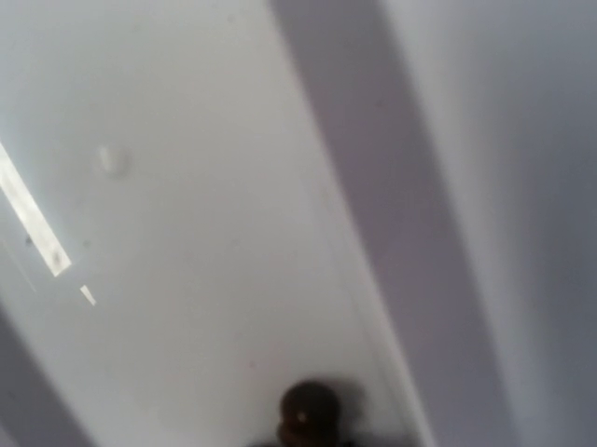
pixel <461, 327> range from camera: 8.7 cm
pixel <429, 292> distance from lens: 8.4 cm
measured depth of pixel <243, 389>: 8.7 cm
depth to pixel <557, 169>: 8.0 cm
pixel <468, 314> camera range: 8.7 cm
distance pixel <461, 327> to pixel <468, 314>: 0.3 cm
pixel <503, 232> depth from viewpoint: 8.3 cm
